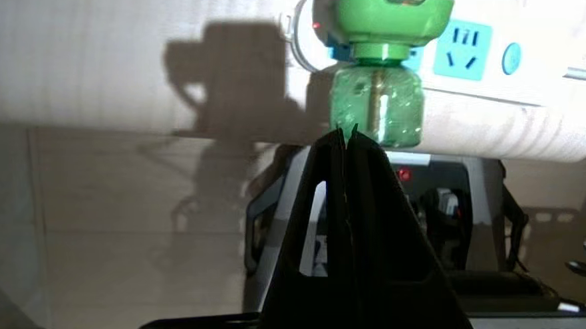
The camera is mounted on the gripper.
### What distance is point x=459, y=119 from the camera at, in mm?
304 mm

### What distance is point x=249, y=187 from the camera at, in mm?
1099 mm

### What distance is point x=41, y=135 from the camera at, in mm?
1032 mm

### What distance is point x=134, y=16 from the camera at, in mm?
272 mm

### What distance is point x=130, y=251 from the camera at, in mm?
1145 mm

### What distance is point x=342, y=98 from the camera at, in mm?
199 mm

